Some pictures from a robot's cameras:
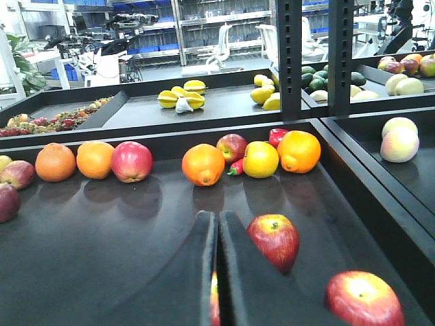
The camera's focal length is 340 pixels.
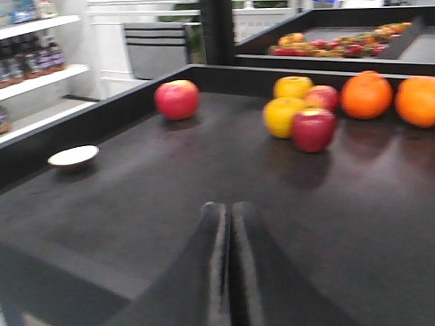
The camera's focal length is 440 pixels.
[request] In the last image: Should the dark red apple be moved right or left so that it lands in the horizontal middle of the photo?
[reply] left
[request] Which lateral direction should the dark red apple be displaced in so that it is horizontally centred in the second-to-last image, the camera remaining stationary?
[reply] right
